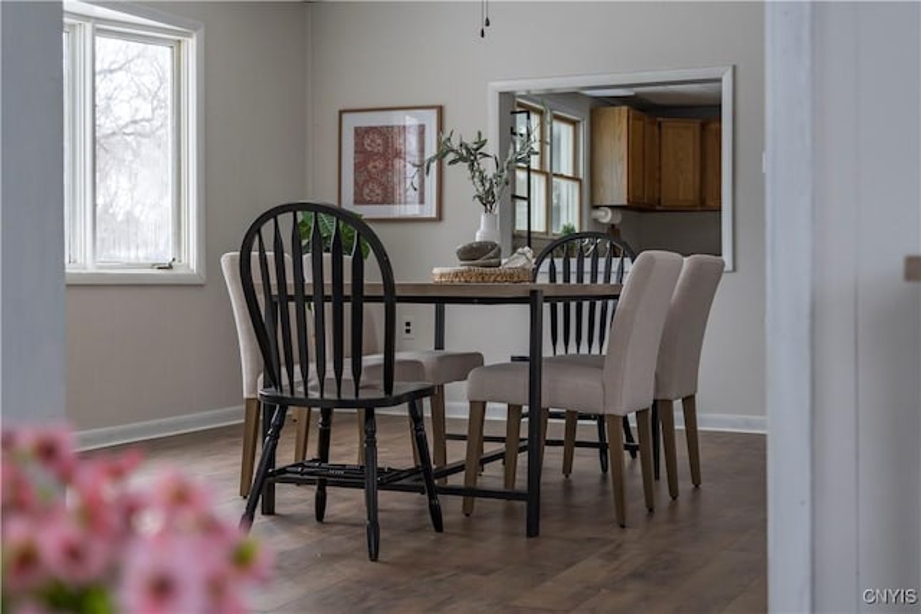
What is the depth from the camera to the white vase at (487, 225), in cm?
437.1
